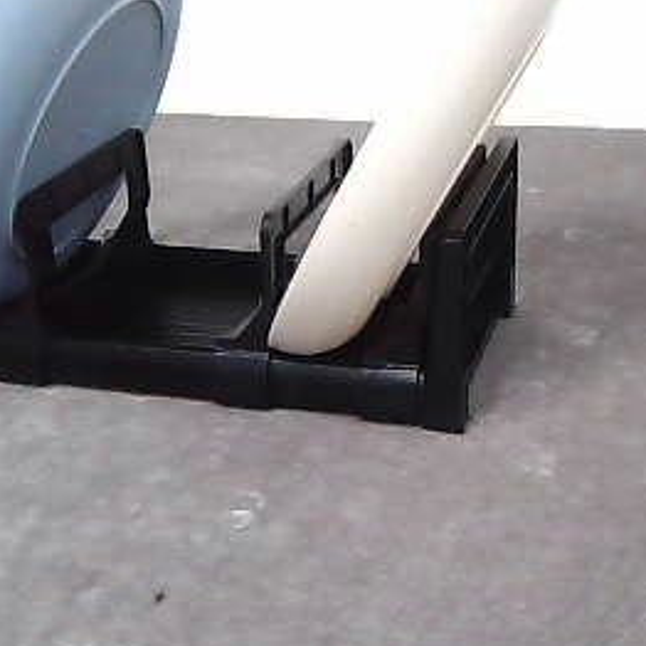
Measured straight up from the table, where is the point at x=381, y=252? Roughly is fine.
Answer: Its height is 78 millimeters.
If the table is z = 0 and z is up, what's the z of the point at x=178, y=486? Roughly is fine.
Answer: It's 0 millimeters up.
